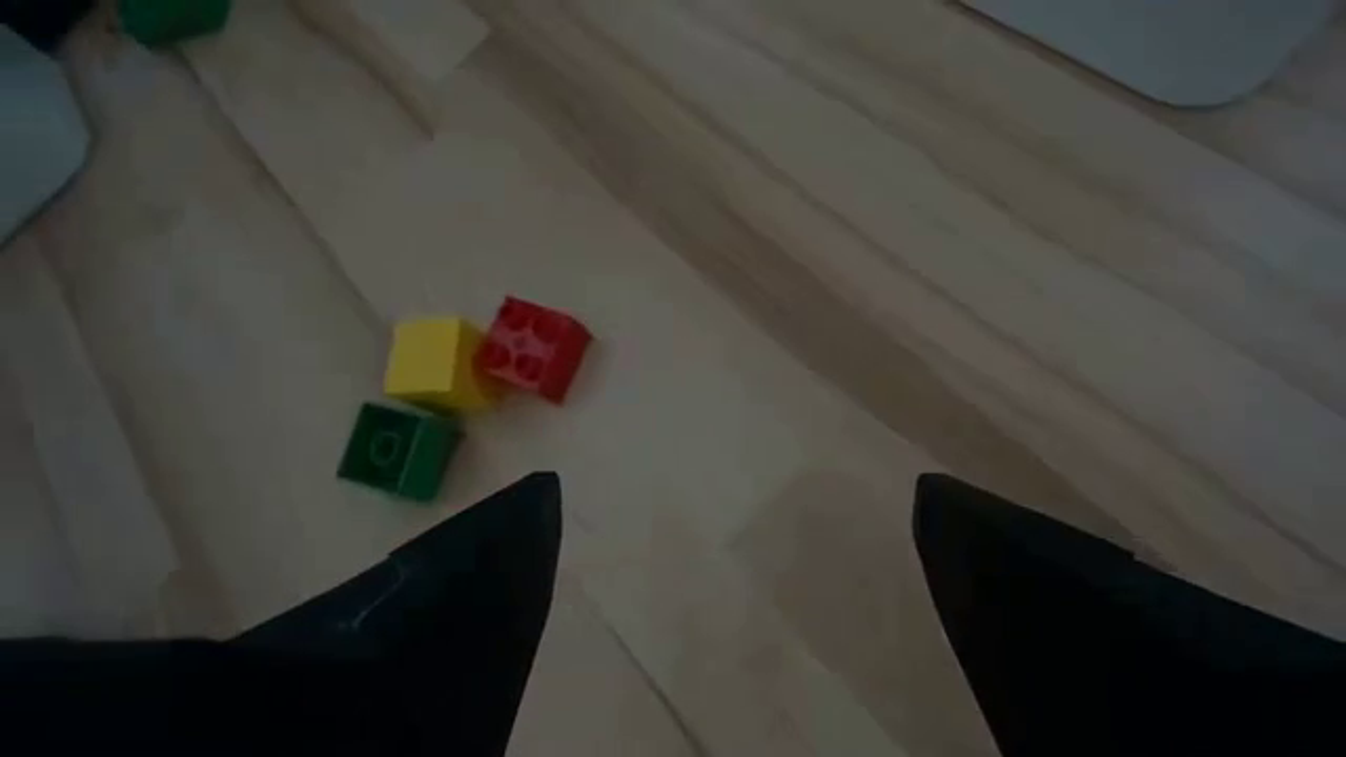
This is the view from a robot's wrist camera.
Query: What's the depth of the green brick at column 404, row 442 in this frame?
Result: Around 26.0 cm.
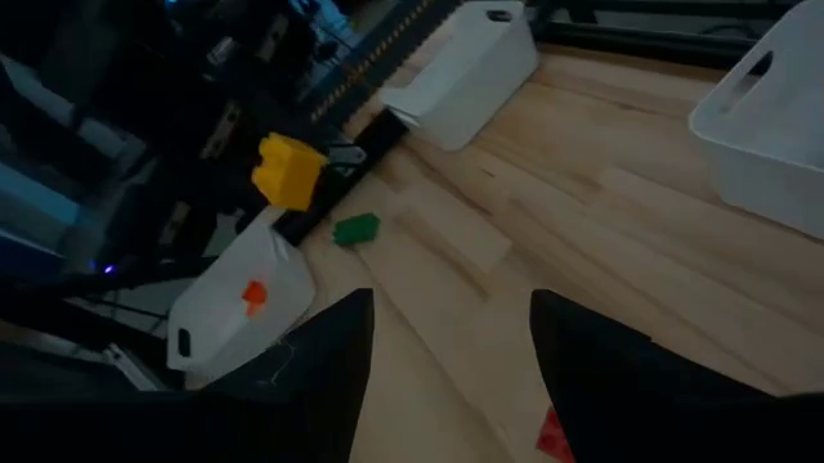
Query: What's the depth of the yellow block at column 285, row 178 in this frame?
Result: Around 20.9 cm.
